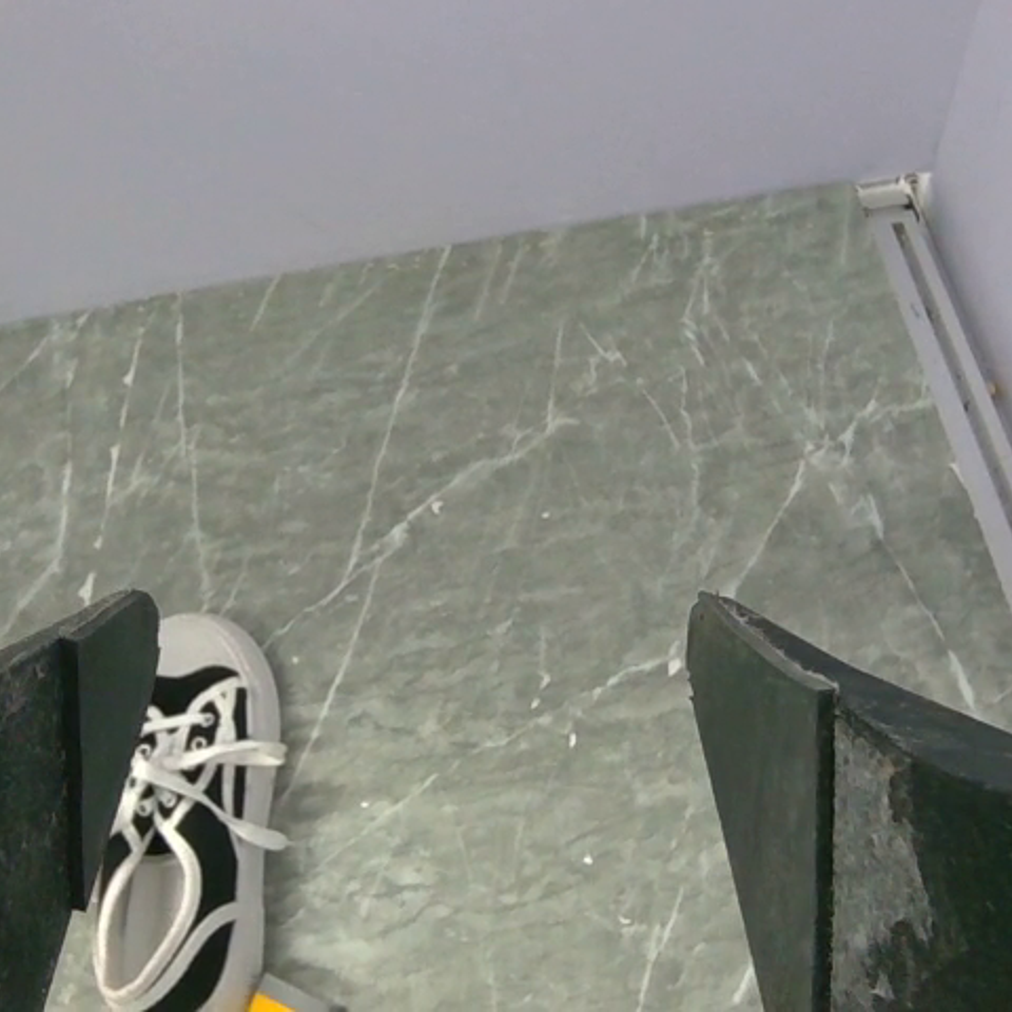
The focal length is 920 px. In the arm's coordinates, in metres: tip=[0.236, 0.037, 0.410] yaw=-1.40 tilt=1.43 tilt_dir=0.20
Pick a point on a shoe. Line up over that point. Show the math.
Shoe: at (180, 884)
Going straight down, the gripper lands at: (588, 928)
Offset right in the picture: about -0.214 m
Offset up in the picture: about 0.020 m
Picture right, in the arm's axes = (cos(yaw), sin(yaw)) = (cos(-1.40), sin(-1.40)) = (0.170, -0.985)
Picture up, in the arm's axes = (-sin(yaw), cos(yaw)) = (0.985, 0.170)
Move = offset right * picture right + offset up * picture up = -0.214 * (0.170, -0.985) + 0.020 * (0.985, 0.170) = (-0.017, 0.214) m
Goal = tip + move = (0.236, 0.037) + (-0.017, 0.214) = (0.219, 0.251) m
Length of the move = sqrt((-0.017)^2 + 0.214^2) = 0.215 m
Lined up before the move (within 0.02 m)? 0.215 >= 0.02, so no
